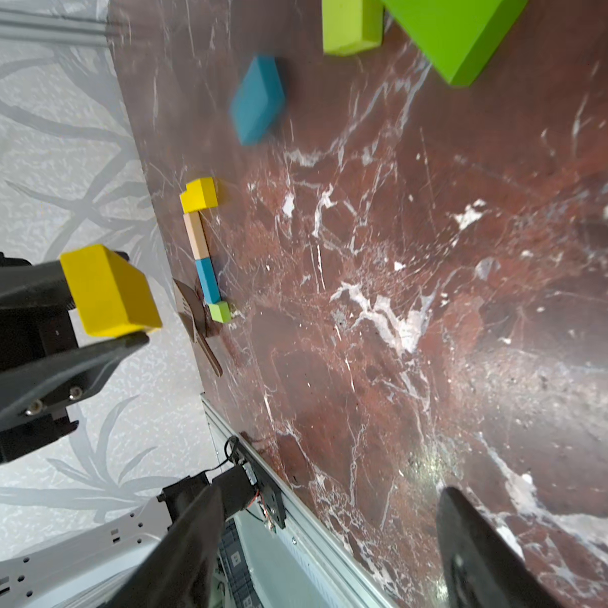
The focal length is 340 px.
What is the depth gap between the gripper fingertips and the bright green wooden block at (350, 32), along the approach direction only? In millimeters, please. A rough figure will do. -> 135
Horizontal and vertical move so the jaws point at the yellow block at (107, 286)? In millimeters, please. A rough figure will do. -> 83 to the left, 37 up
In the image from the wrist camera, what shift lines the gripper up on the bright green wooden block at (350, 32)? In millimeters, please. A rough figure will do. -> 9 to the right, 123 up
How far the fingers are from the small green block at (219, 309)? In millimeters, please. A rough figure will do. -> 403
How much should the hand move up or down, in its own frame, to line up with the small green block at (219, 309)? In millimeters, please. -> 125 down
